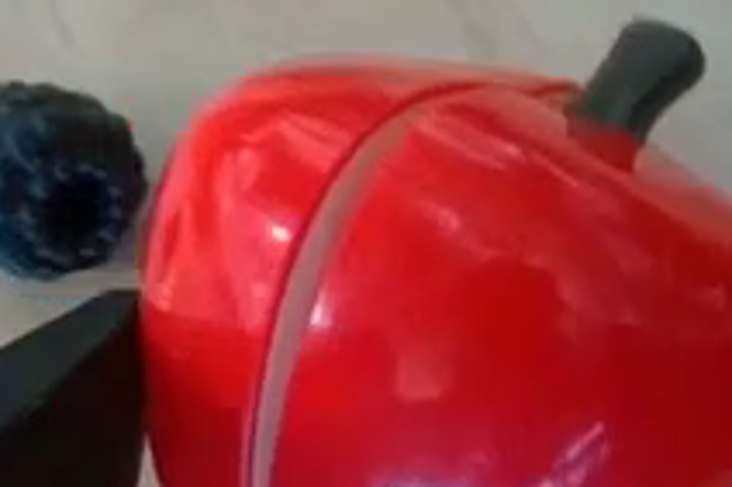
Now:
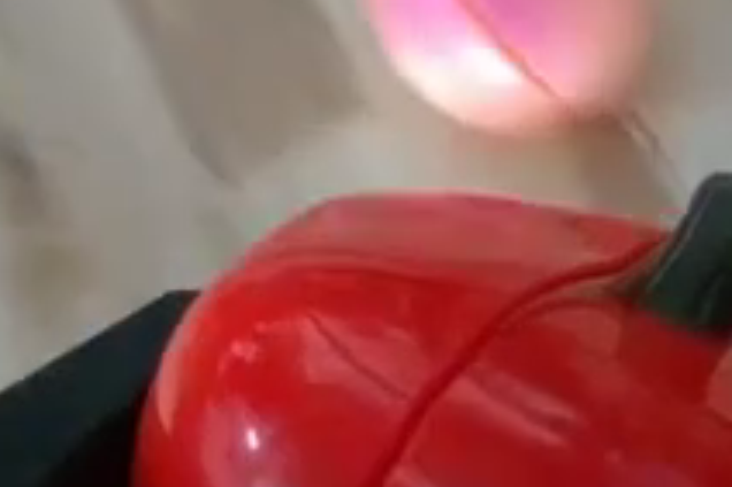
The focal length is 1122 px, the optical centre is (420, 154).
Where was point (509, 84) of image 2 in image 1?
out of view
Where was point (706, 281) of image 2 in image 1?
on the gripper
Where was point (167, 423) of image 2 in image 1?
on the gripper
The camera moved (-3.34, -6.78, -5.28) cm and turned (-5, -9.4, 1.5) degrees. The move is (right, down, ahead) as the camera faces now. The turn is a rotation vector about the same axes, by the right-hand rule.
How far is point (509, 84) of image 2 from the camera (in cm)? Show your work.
In image 1: out of view, so can't triangulate
Estimated depth ≈ 19.8 cm
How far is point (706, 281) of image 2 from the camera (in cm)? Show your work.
In image 1: it moves with the camera, so can't triangulate
Estimated depth ≈ 7.3 cm
